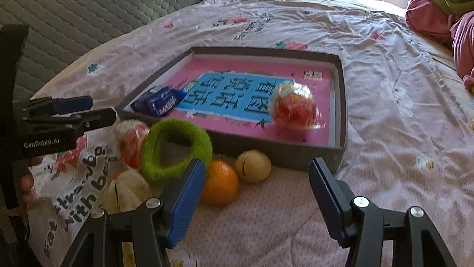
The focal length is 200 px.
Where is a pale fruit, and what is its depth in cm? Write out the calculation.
Location: (254, 165)
Edge pixels: (245, 151), (261, 182)
Size in the image = √((261 − 245)² + (182 − 151)²) = 35 px
Physical size ≈ 3.1 cm
Distance from the camera = focal length × physical size ÷ size in the image = 200 × 3.1 ÷ 35 = 17.7 cm
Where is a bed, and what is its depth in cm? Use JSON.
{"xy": [377, 63], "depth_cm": 37.2}
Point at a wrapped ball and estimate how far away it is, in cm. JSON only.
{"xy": [295, 106], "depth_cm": 19.6}
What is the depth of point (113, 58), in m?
0.45
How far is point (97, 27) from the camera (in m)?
0.58
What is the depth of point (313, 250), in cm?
12.5
